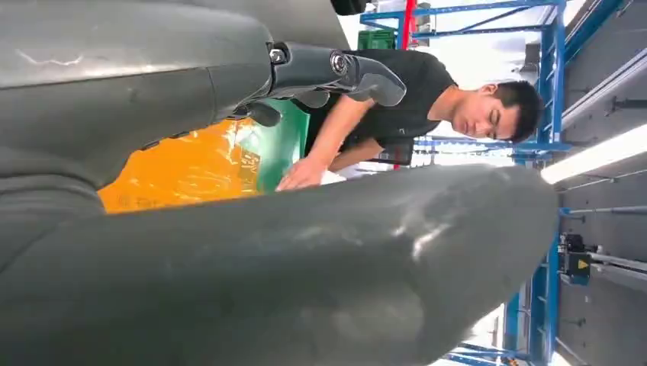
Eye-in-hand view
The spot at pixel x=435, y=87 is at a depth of 99.7cm.
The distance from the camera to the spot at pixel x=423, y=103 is 101.5cm.
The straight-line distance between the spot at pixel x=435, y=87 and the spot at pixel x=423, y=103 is 5.8cm.
